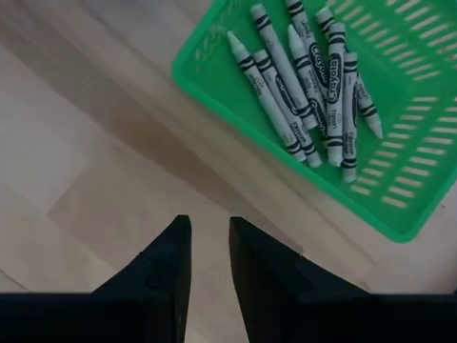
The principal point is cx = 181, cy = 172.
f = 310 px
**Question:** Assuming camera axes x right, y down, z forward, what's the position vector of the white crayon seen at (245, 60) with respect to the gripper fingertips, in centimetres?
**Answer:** 2.7, -8.7, 7.9

